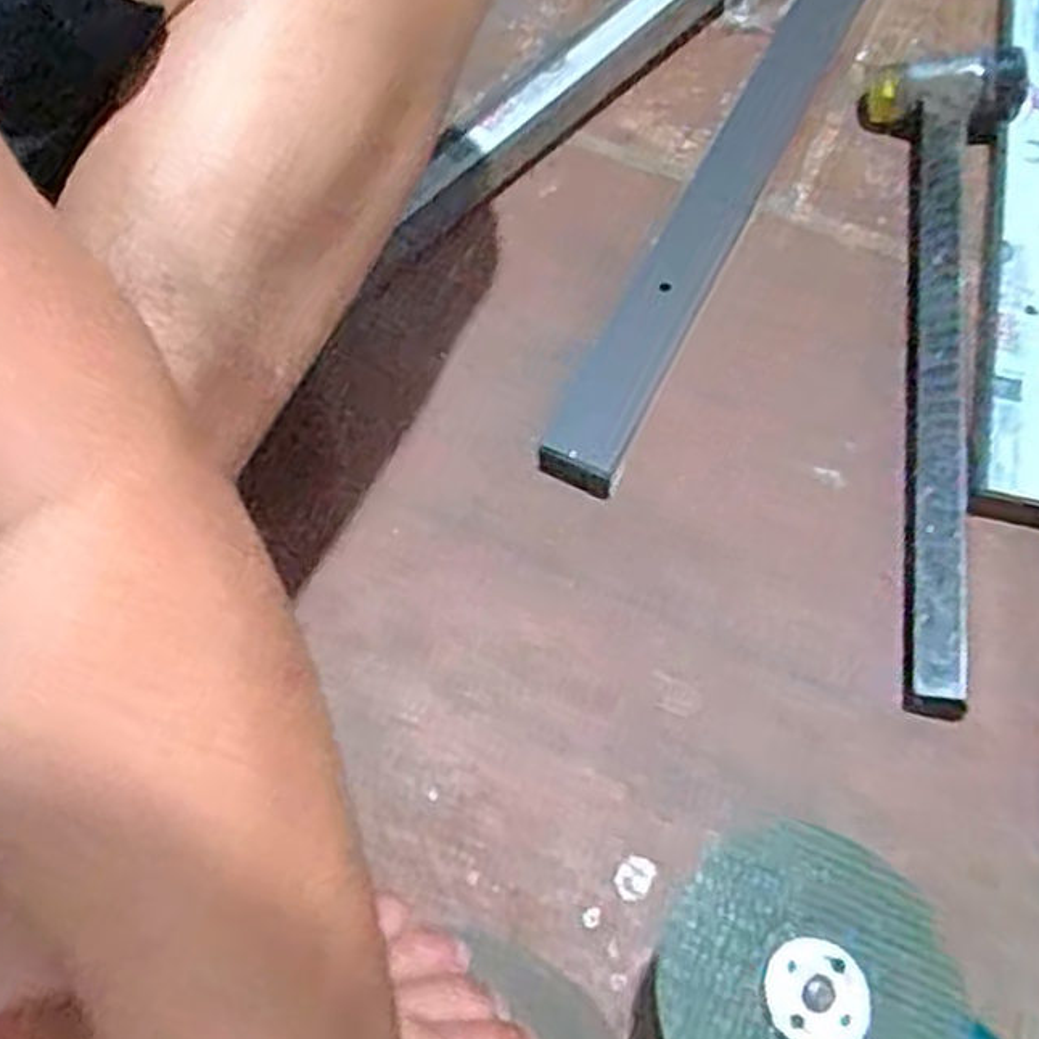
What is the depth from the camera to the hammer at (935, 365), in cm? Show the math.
Edges: (964, 58), (905, 709)
Actual size parallel to the image plane ≈ 30.9 cm
Apparent size = √((964 − 905)² + (709 − 58)²) = 654 px
Focal length ≈ 1150 px
Depth = focal length × actual size ÷ apparent size = 1150 × 30.9 ÷ 654 = 54.3 cm
